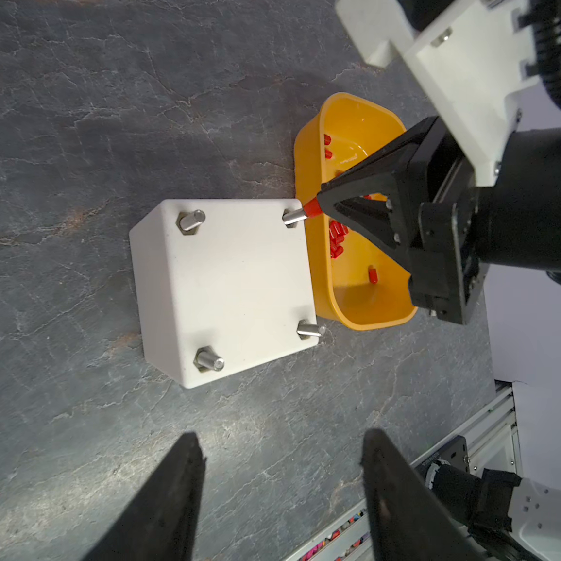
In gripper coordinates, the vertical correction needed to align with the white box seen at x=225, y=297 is 2.4 centimeters down.
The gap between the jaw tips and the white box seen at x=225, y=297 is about 12.4 centimeters.
